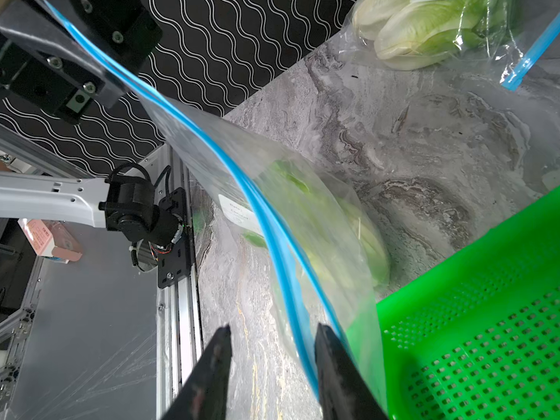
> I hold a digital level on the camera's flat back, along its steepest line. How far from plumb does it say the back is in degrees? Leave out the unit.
53
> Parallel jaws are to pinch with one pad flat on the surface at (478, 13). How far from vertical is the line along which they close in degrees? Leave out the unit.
54
